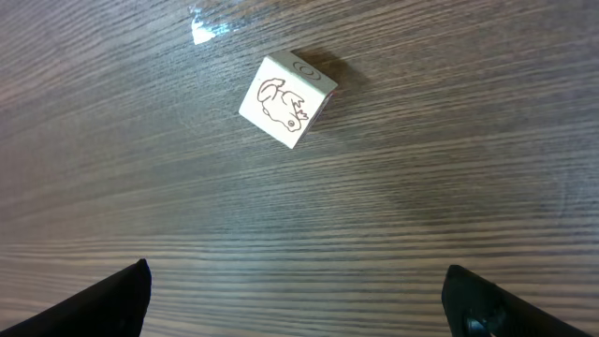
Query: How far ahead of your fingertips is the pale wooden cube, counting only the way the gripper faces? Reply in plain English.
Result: About 2.2 inches, forward only.
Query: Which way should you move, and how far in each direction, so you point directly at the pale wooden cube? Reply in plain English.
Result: Slide 0.1 inches to the left and 1.9 inches up.
